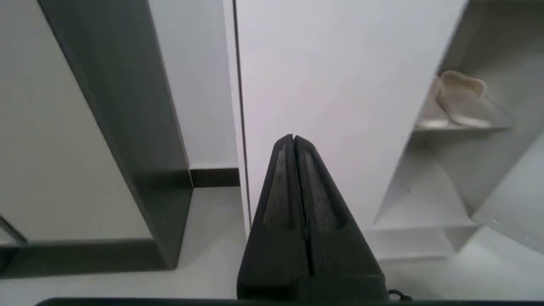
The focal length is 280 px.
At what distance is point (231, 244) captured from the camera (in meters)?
0.67

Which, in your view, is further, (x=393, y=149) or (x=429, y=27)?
(x=393, y=149)

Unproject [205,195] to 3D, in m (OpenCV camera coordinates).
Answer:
(-0.180, 0.108, 0.764)

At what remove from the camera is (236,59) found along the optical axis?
302 mm

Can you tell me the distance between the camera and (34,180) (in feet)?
1.35

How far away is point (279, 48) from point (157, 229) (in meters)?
0.41

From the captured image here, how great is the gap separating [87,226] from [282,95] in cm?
42.4

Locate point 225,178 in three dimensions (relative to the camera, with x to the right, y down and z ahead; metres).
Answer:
(-0.127, 0.063, 0.783)

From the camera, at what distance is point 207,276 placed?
0.61 meters

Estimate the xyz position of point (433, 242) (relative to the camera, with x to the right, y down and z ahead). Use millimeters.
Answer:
(377, 199, 637)

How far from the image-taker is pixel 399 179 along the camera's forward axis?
0.63 meters

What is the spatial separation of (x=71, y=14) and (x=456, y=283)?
0.82 meters

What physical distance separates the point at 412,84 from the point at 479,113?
0.22 meters

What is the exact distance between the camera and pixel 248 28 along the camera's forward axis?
280mm

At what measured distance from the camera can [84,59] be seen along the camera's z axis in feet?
1.04

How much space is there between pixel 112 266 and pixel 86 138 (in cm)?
36.3

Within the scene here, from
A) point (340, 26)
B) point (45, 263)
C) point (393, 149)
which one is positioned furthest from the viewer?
point (45, 263)

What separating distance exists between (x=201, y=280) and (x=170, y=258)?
85mm

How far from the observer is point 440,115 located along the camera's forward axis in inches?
17.78

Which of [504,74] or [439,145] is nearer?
[504,74]

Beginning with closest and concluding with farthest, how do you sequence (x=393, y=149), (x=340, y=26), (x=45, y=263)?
(x=340, y=26), (x=393, y=149), (x=45, y=263)

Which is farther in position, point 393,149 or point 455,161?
point 455,161

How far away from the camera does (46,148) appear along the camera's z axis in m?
0.37
